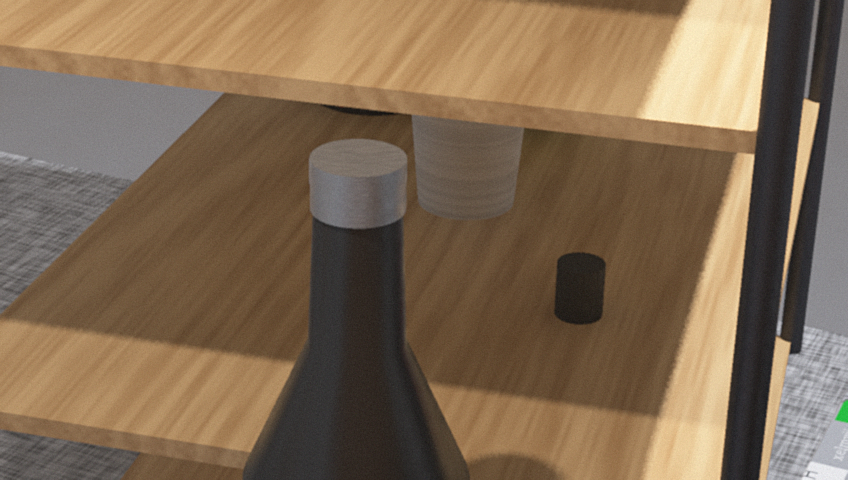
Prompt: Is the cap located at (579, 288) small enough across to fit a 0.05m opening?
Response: Yep

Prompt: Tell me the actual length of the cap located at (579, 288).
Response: 0.030m

